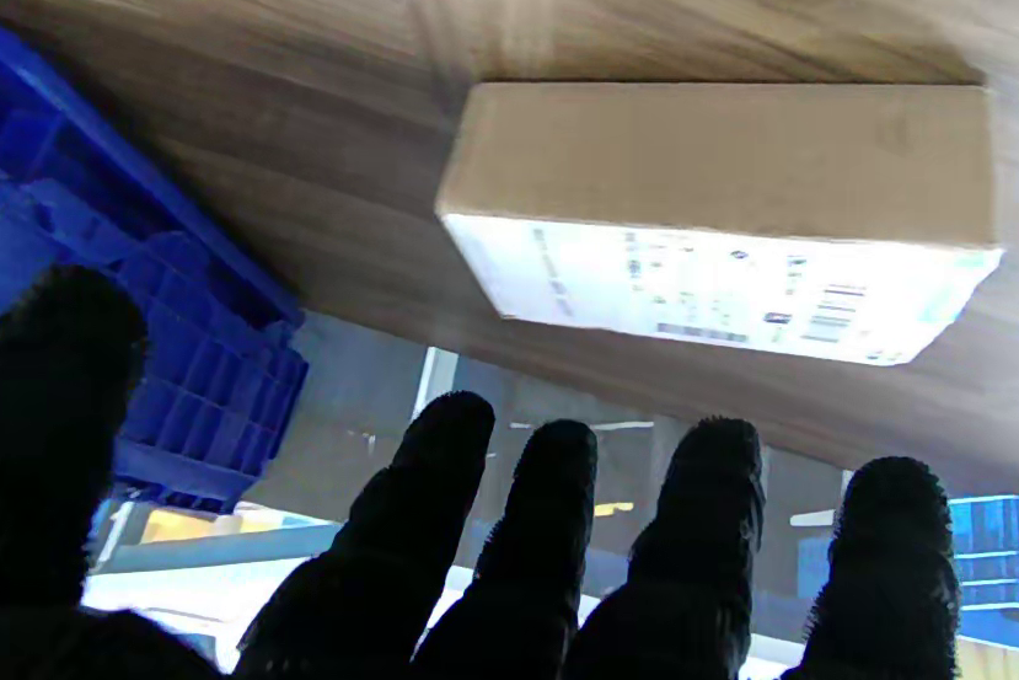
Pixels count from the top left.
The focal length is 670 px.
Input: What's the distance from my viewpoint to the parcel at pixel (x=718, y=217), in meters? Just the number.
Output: 0.160
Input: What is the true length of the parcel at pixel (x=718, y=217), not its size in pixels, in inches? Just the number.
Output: 5.1
